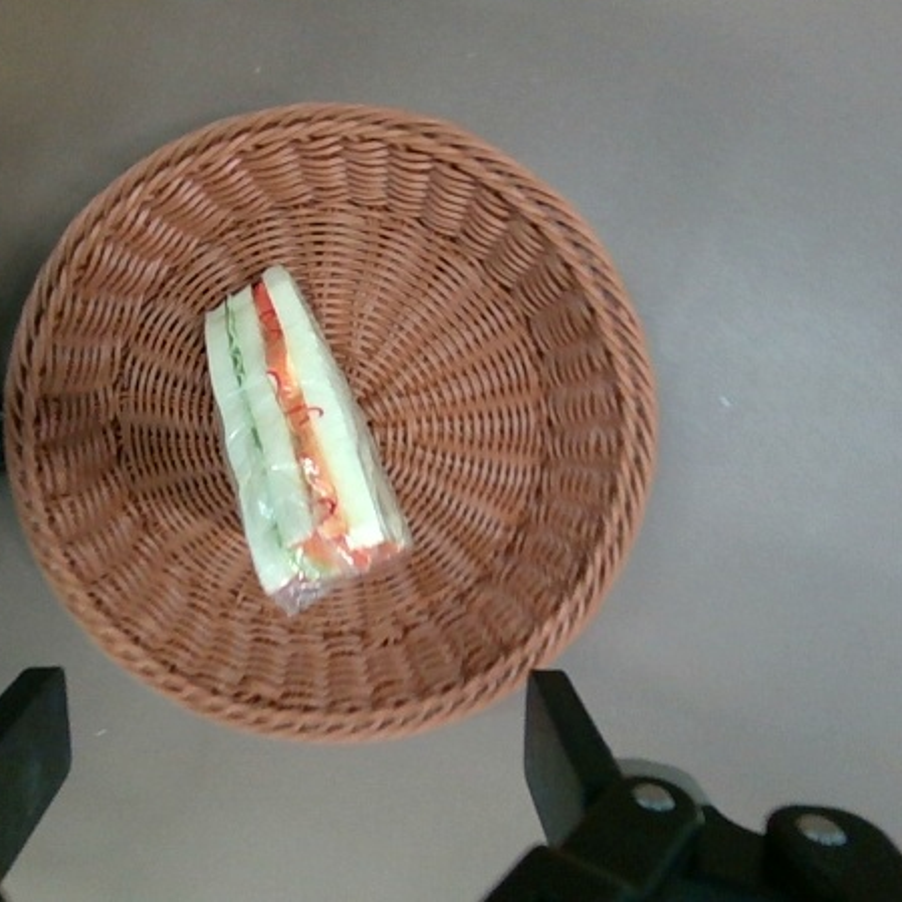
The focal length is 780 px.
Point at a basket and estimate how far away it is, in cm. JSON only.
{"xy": [559, 338], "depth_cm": 36.5}
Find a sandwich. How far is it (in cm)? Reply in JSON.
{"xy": [296, 440], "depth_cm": 30.3}
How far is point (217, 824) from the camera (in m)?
0.449
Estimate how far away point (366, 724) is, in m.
0.374
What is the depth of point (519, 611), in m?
0.377
